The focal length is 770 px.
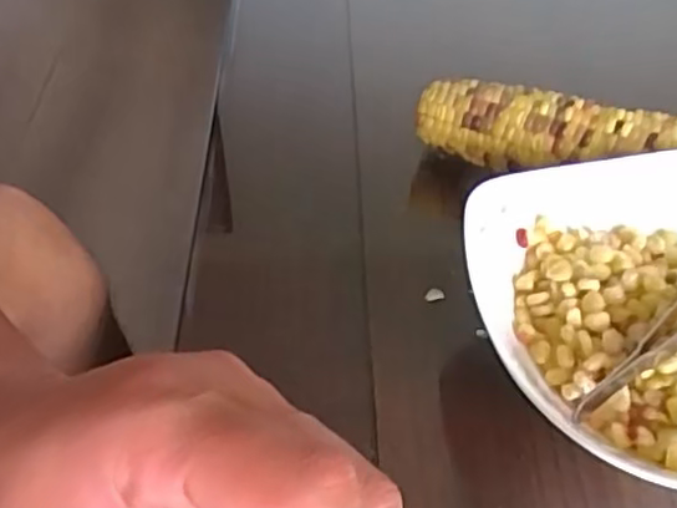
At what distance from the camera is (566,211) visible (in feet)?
1.225

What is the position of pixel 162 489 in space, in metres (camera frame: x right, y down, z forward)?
(-0.036, 0.049, 0.161)

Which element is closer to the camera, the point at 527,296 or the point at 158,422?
the point at 158,422

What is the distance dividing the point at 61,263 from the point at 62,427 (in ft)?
0.805

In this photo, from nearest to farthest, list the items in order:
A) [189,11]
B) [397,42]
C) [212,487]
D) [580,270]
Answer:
[212,487], [580,270], [397,42], [189,11]

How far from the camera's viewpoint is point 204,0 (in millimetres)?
1736

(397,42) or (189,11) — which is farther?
(189,11)

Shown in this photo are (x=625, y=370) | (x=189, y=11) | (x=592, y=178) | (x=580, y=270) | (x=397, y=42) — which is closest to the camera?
(x=625, y=370)

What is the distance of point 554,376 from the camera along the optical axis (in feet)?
1.048

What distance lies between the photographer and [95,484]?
166 millimetres

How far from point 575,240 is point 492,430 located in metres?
0.097

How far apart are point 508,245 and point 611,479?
0.111 m

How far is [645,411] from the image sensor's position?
298mm

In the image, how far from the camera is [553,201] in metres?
0.371

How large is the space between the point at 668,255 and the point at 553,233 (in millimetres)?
58

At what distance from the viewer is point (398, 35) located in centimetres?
112.6

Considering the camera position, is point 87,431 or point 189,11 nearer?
point 87,431

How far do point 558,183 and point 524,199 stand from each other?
0.88 inches

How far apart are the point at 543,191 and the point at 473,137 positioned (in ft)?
0.252

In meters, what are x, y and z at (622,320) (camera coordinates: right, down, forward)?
(0.123, 0.029, 0.332)

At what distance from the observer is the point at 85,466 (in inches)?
6.53

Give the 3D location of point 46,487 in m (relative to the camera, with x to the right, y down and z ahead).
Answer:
(-0.063, 0.050, 0.168)

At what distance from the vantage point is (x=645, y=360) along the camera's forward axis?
0.984 feet
